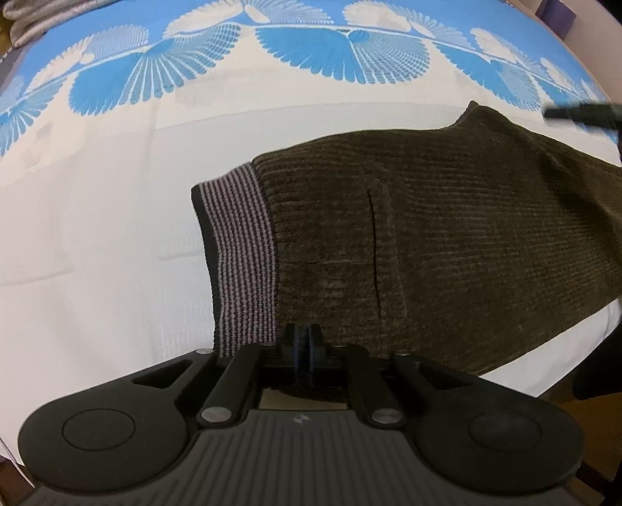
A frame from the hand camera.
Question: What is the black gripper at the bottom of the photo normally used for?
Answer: Grasping and moving objects

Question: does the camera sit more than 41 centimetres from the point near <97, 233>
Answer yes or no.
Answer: No.

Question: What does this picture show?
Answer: A dark brown ribbed garment with a striped band lies on a white cloth with a blue pattern, in front of a black gripper.

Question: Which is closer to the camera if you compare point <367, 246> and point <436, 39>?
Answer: Point <367, 246>.

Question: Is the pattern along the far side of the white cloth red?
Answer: No, the pattern on the white cloth is blue.

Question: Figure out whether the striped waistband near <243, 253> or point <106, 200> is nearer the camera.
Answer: The striped waistband near <243, 253>.

